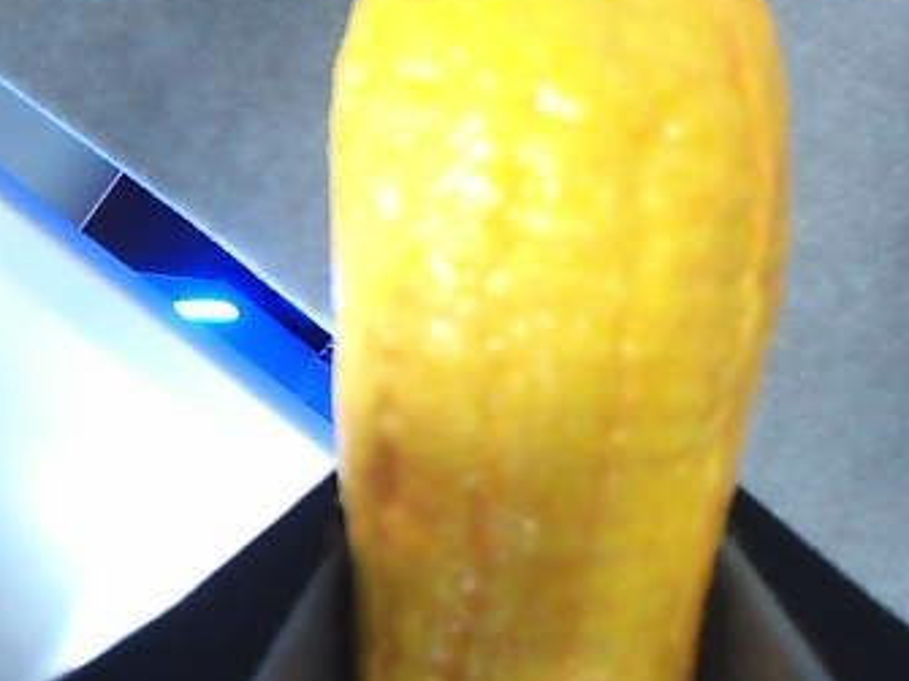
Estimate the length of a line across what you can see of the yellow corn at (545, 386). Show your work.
Real span ≈ 3.6 cm
Edge pixels: (337, 385), (755, 389)
Apparent span = √((755 - 337)² + (389 - 385)²) = 418 px
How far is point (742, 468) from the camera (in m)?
0.33
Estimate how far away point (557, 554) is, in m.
0.10
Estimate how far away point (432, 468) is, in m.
0.10
